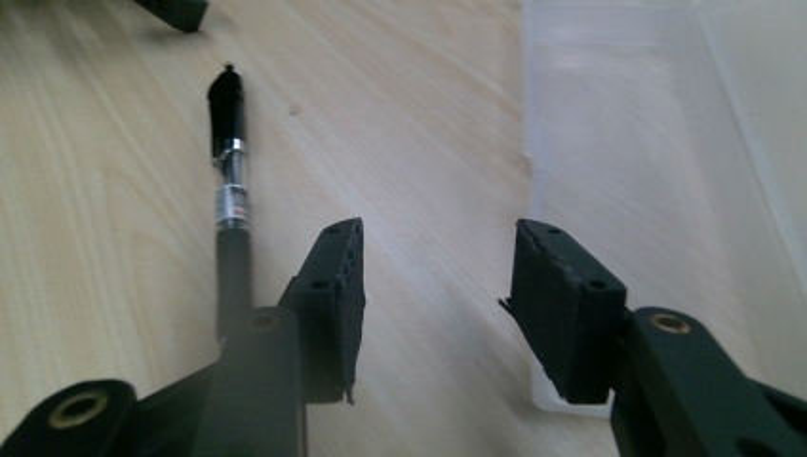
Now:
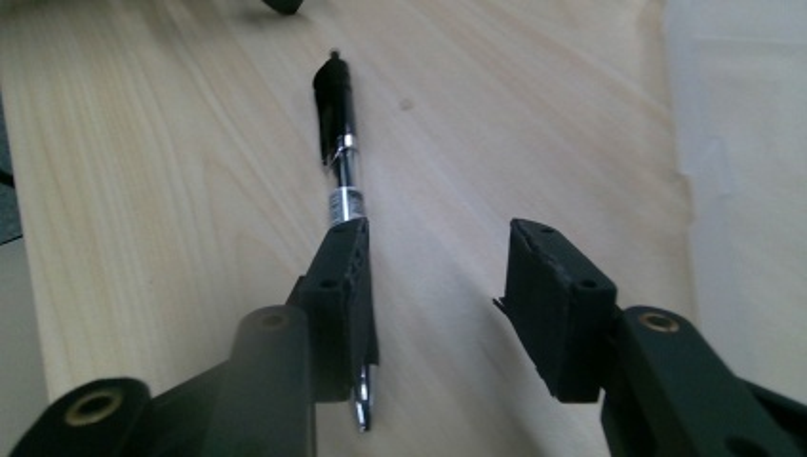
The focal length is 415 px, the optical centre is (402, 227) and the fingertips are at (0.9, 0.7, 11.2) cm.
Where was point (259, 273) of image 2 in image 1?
[153, 267]
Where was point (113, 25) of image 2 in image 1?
[17, 47]
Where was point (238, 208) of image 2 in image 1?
[136, 211]
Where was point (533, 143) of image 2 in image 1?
[405, 138]
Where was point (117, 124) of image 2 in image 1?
[18, 140]
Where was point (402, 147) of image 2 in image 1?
[288, 148]
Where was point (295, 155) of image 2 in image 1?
[192, 161]
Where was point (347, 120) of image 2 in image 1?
[236, 126]
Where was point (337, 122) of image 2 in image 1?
[227, 128]
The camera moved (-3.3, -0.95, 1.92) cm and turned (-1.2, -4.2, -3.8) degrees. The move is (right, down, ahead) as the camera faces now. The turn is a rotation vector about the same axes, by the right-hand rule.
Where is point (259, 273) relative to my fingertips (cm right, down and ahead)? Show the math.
In image 1: (153, 267)
Lens distortion: small
Without the rotation = (153, 267) rotated by (1.2, 4.2, 3.8) degrees = (191, 242)
Shift in x = 191 - 259 = -68 px
Pixels from centre = 191 - 402 = -211 px
Depth = (focal length * move right - pixels from centre * move ahead) / shift = (415 * (-3.3) - (-211) * 1.92) / (-68) = (-1369.5 - (-405.12)) / (-68) = -964.38 / (-68) = 14.2 cm
Right of the camera = (x - centre x) * depth / focal length = (259 - 402) * 14.2 / 415 = -4.9 cm
Down from the camera = (y - centre y) * depth / focal length = (273 - 227) * 14.2 / 415 = 1.6 cm
From the fingertips = (right, down, depth) - fingertips = (-4.9, 1.6, 14.2) - (0.9, 0.7, 11.2) = (-5.8, 0.9, 3.0) cm
Between the fingers? no
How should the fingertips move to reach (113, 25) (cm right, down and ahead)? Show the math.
In image 1: (17, 47)
Lens distortion: small
Without the rotation = (17, 47) rotated by (1.2, 4.2, 3.8) degrees = (79, 25)
Shift in x = 79 - 113 = -34 px
Pixels from centre = 79 - 402 = -323 px
Depth = (focal length * move right - pixels from centre * move ahead) / shift = (415 * (-3.3) - (-323) * 1.92) / (-34) = (-1369.5 - (-620.16)) / (-34) = -749.34 / (-34) = 22.0 cm
Right of the camera: about -15.5 cm
Down from the camera: about -10.9 cm
From the fingertips = (right, down, depth) - fingertips = (-15.5, -10.9, 22.0) - (0.9, 0.7, 11.2) = (-16.4, -11.6, 10.8) cm
Between the fingers? no
